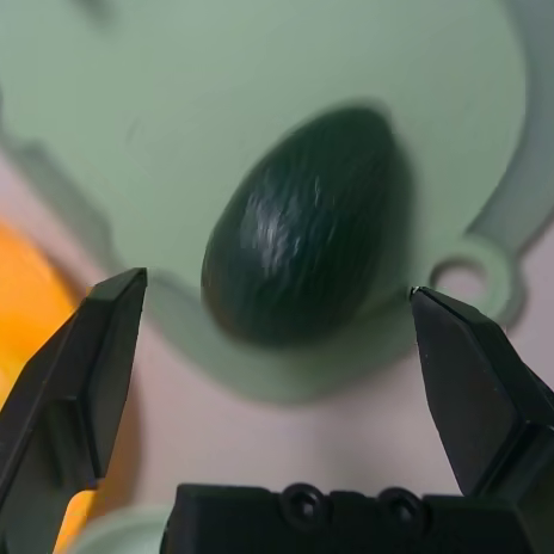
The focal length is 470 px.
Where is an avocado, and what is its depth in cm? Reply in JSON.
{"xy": [307, 226], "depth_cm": 14.7}
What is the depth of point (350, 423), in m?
0.195
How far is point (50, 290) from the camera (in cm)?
25.2
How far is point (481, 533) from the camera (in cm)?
5.7
